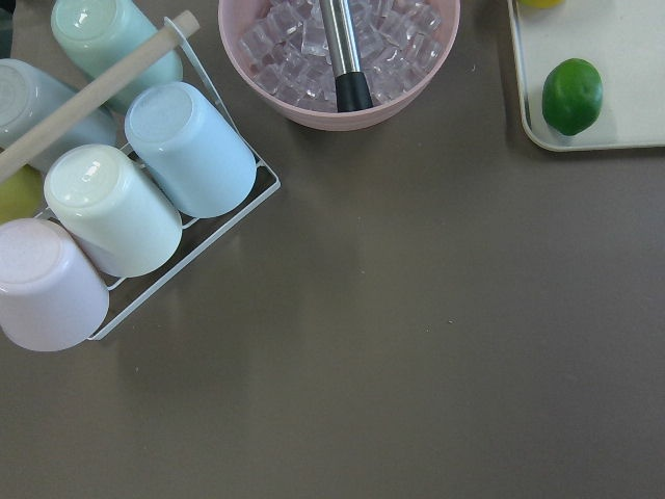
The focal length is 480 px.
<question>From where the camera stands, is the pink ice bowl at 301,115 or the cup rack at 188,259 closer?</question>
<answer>the pink ice bowl</answer>
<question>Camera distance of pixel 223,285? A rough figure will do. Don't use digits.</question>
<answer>eighteen inches</answer>
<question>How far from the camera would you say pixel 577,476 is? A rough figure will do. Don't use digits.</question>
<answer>sixteen inches</answer>
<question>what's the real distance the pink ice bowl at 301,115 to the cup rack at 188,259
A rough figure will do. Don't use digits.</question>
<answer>seven inches</answer>
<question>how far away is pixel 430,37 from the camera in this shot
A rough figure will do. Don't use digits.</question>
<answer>sixteen inches</answer>
